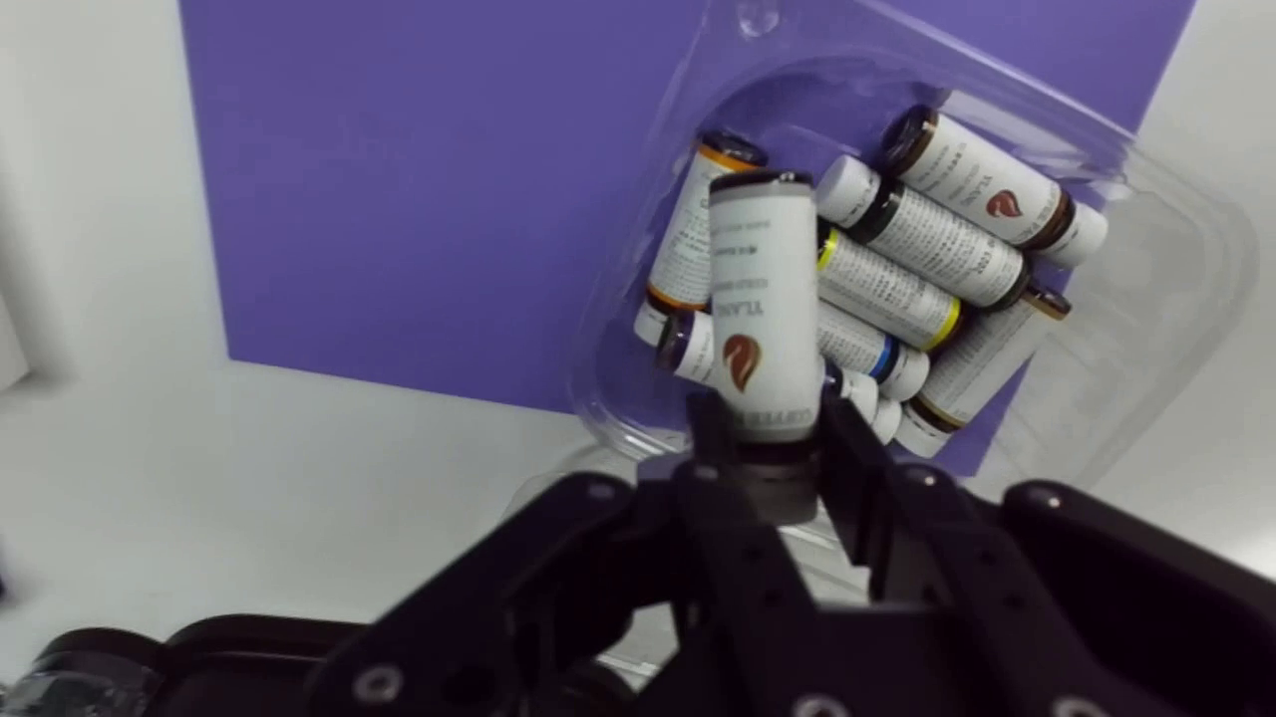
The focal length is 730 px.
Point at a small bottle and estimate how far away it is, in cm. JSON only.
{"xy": [941, 157], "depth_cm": 23.4}
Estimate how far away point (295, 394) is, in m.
0.318
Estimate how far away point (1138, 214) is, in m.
0.267
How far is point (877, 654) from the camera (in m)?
0.088
